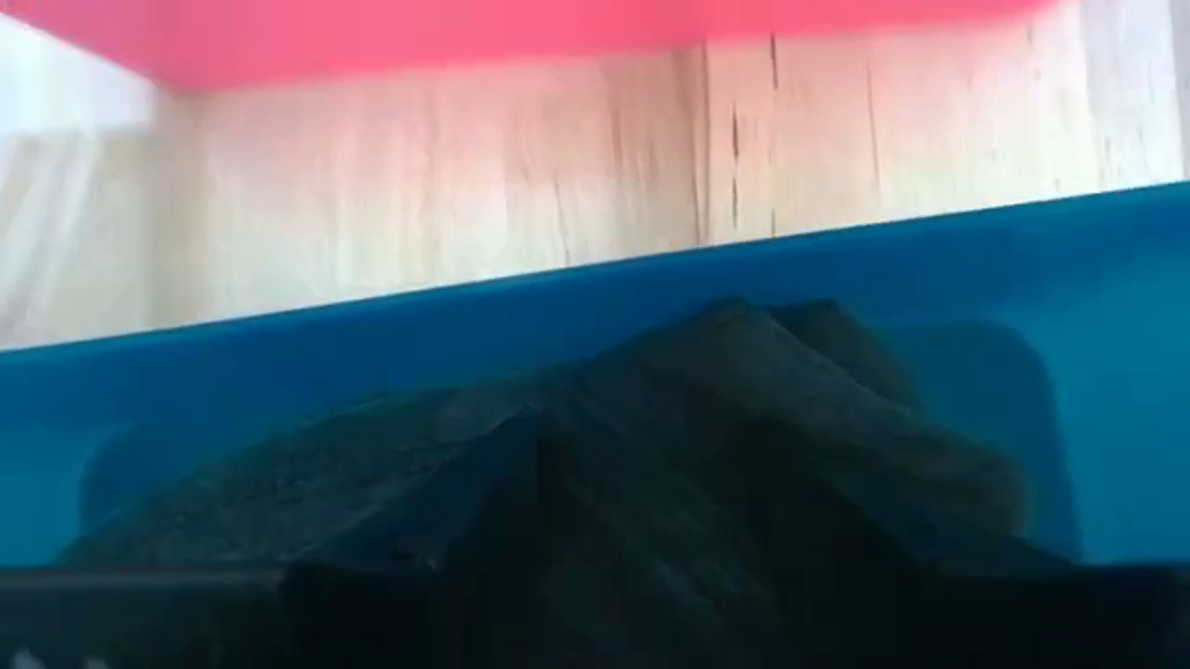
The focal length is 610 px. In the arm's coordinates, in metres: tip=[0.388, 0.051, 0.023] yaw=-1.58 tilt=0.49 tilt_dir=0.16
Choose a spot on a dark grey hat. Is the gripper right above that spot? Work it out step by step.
Dark grey hat: at (707, 463)
Going straight down, the gripper lands at: (647, 436)
Error right in the picture ≈ 0.013 m
Error up in the picture ≈ -0.006 m
Picture right, in the arm's axes = (cos(yaw), sin(yaw)) = (cos(-1.58), sin(-1.58)) = (-0.009, -1.000)
Picture up, in the arm's axes = (-sin(yaw), cos(yaw)) = (1.000, -0.009)
Move = error right × picture right + error up × picture up = 0.013 × (-0.009, -1.000) + (-0.006) × (1.000, -0.009) = (-0.006, -0.013) m
Goal = tip + move = (0.388, 0.051) + (-0.006, -0.013) = (0.382, 0.038) m
Length of the move = √((-0.006)² + (-0.013)²) = 0.014 m
Lined up (within 0.02 m)? 0.014 < 0.02, so yes
